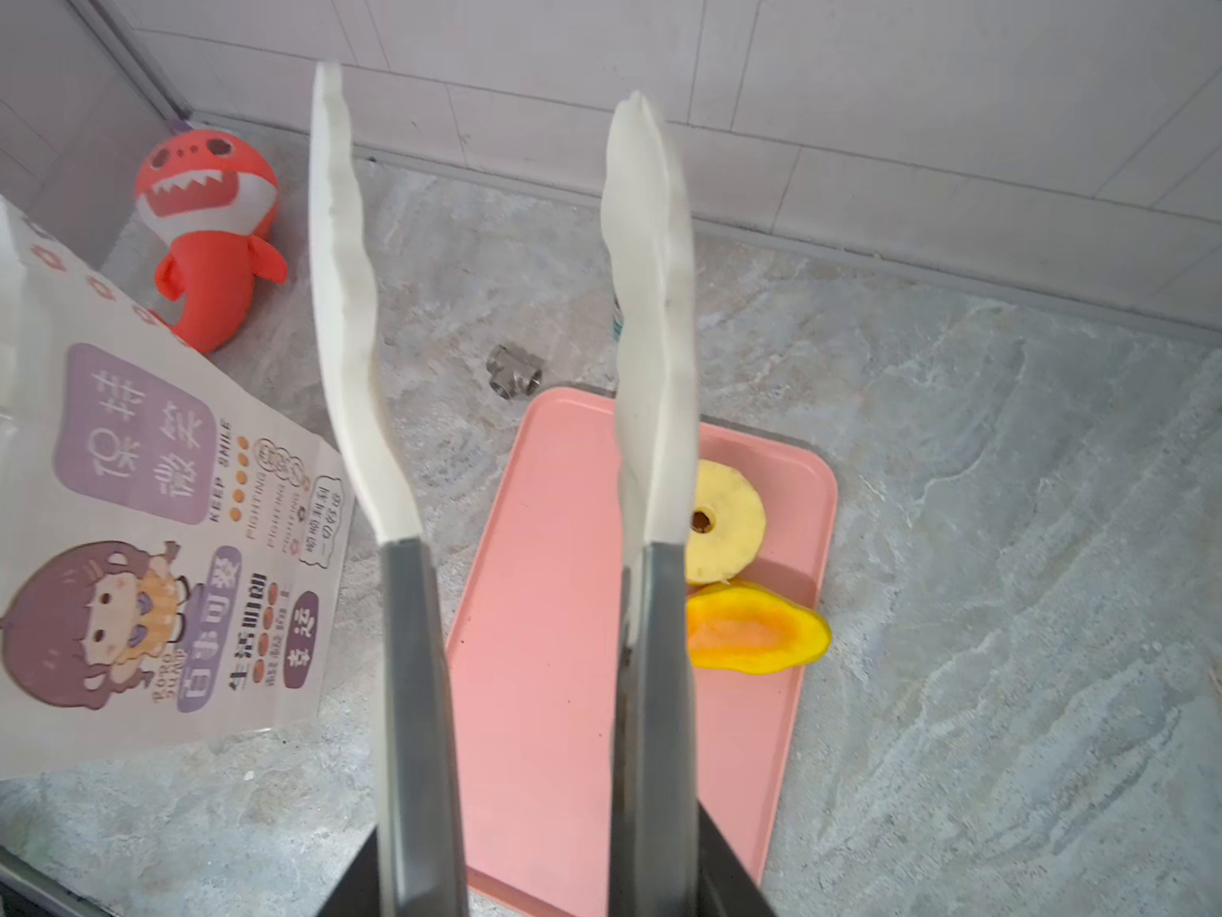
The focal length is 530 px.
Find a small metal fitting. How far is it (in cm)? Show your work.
Location: (514, 370)
Endpoints: (486, 363), (539, 386)
Size in the image = √((539 − 486)² + (386 − 363)²) = 58 px
Real size ≈ 5.2 cm
Distance = focal length × real size / size in the image = 530 × 5.2 / 58 = 47.5 cm
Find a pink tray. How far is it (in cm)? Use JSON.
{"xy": [534, 627], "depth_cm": 43.9}
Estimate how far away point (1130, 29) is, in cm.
31.9
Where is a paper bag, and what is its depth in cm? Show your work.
Location: (81, 522)
Endpoints: (81, 262), (81, 761)
Size in the image = 761 − 262 = 499 px
Real size ≈ 23.0 cm
Distance = focal length × real size / size in the image = 530 × 23.0 / 499 = 24.4 cm
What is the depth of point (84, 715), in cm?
25.1
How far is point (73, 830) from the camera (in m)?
0.45
